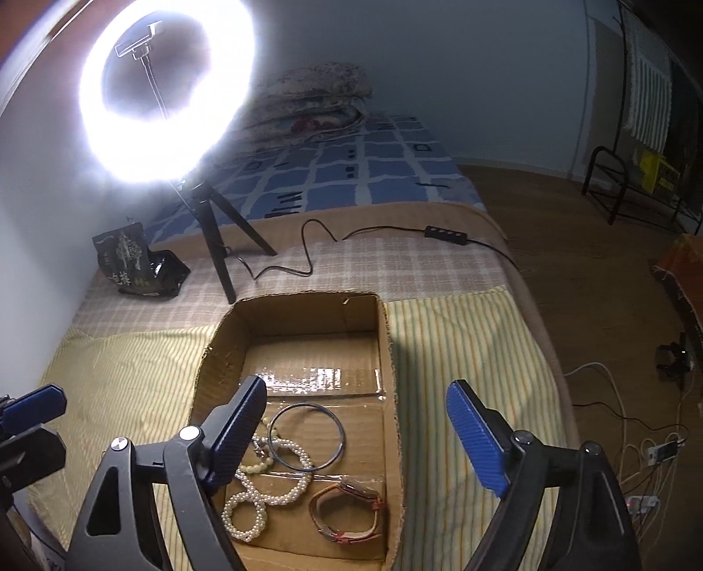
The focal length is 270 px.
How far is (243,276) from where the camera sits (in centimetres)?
41.1

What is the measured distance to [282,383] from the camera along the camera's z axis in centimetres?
27.1

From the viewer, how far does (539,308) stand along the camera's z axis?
27.90 inches

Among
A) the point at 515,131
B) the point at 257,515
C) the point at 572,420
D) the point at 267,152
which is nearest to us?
the point at 257,515

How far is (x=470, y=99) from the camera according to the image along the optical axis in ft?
3.55

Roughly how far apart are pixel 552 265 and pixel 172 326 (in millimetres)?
1147

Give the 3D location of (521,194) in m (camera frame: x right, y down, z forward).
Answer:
(0.889, -0.590, 1.146)

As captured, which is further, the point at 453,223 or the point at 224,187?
the point at 224,187

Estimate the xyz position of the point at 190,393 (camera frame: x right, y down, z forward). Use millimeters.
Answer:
(-203, 109, 280)

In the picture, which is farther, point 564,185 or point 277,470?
point 564,185

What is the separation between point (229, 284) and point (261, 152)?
82.6 cm

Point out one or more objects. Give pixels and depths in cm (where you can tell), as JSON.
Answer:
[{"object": "black tripod", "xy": [219, 246], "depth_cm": 35.0}, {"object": "black snack bag", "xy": [135, 263], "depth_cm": 35.7}, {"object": "thin dark bangle", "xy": [307, 434]}, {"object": "open cardboard box", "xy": [307, 308], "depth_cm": 28.3}, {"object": "brown strap watch", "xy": [347, 514], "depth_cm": 18.1}, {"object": "white pearl necklace", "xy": [264, 496]}]

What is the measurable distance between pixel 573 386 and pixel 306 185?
89.1 centimetres

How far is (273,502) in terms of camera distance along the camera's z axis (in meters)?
0.19

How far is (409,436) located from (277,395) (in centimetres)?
13.8

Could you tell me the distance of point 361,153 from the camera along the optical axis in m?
0.76

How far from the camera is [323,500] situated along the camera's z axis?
191mm

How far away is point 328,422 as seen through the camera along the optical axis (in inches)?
9.56
